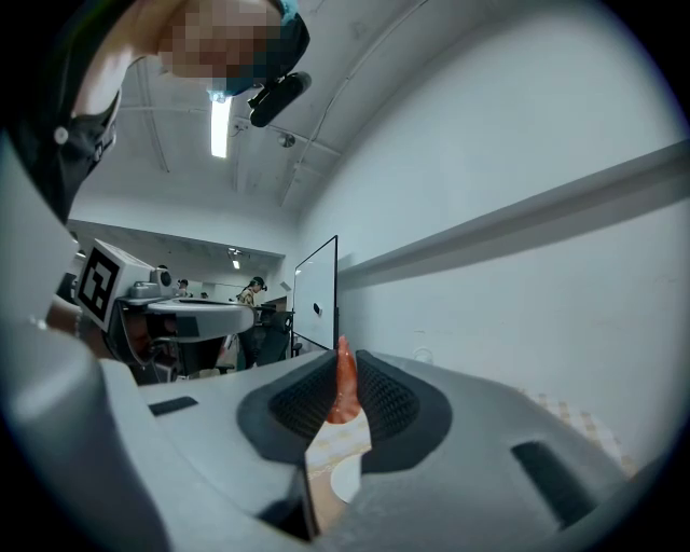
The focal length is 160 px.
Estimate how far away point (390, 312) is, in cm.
113.2
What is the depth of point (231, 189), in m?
2.69
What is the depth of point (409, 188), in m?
0.90
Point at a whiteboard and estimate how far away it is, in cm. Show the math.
Pixel: (317, 273)
Opposite edges: (315, 251), (315, 343)
Span in the image = 343 − 251 = 92 px
Actual span ≈ 91.9 cm
Depth = focal length × actual span / span in the image = 160 × 91.9 / 92 = 159.8 cm
